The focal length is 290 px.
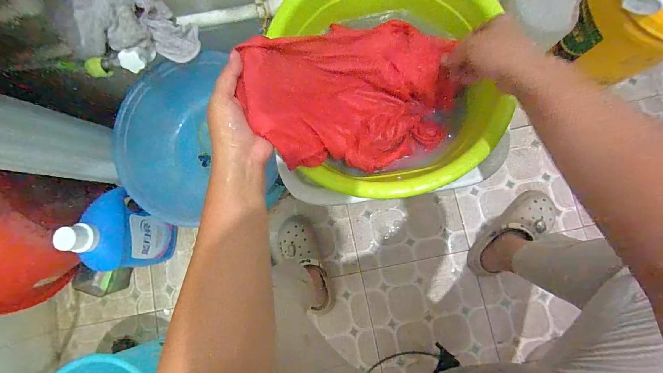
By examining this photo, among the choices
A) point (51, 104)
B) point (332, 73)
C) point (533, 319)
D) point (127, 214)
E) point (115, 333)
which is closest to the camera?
point (332, 73)

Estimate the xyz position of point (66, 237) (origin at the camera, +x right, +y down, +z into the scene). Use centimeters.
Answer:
(-51.3, 9.8, 57.0)

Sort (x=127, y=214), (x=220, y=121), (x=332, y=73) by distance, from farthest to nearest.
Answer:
(x=127, y=214), (x=332, y=73), (x=220, y=121)

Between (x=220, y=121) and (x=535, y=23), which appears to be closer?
(x=220, y=121)

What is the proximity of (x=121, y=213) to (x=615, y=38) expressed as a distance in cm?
112.3

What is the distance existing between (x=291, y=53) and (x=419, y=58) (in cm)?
17.5

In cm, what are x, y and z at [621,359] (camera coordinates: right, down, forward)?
(35.1, 21.0, 35.7)

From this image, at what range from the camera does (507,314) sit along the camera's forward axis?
76.9cm

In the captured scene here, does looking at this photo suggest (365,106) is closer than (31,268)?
Yes

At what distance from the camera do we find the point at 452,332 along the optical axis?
78.5 centimetres

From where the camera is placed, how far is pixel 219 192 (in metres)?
0.30

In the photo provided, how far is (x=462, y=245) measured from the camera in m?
0.80

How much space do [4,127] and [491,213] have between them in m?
1.06

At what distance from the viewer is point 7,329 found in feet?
2.58

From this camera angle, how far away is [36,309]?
850 millimetres

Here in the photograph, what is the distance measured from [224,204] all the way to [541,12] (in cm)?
72.6

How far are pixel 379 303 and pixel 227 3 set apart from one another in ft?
2.56

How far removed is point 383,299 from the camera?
80.2 cm

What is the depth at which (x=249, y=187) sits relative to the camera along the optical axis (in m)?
0.32

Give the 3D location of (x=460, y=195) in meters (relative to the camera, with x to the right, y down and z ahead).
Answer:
(0.351, 0.023, 0.804)

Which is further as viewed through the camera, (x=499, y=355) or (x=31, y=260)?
(x=499, y=355)

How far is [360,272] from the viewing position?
2.673 ft

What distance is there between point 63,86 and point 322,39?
1.889 feet
